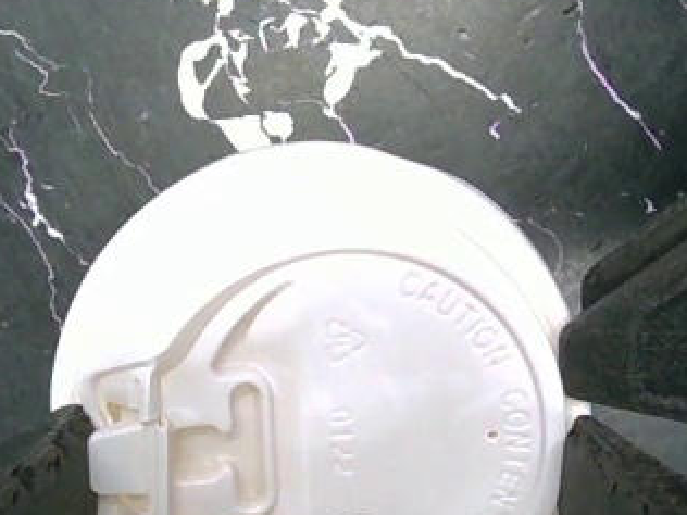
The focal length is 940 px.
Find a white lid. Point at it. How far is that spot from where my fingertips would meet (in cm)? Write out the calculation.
Where the fingertips would meet: pixel (328, 436), depth ≈ 14.9 cm
White lid: pixel (305, 363), depth ≈ 14.3 cm
Ahead = object depth - fingertip depth = 14.3 - 14.9 = -0.6 cm
Right of the fingertips ≈ -0.3 cm
Down from the fingertips ≈ -1.2 cm
Total distance = sqrt(ahead^2 + right^2 + down^2) = sqrt((-0.6)^2 + (-0.3)^2 + (-1.2)^2) = 1.4 cm
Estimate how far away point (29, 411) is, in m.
0.268
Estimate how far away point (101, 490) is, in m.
0.140
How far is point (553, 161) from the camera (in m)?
0.253
